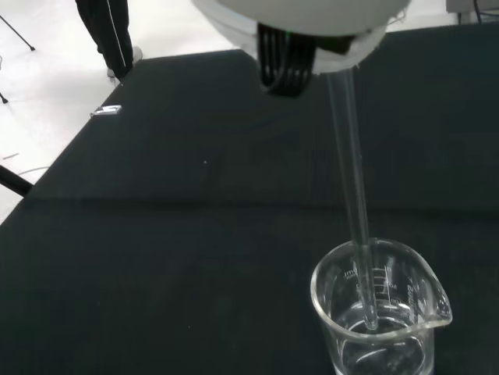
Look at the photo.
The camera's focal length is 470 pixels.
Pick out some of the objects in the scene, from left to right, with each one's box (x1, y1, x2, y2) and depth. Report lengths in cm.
1. small silver object: [90, 105, 122, 117]; 70.8 cm
2. clear glass beaker: [311, 238, 452, 375]; 30.4 cm

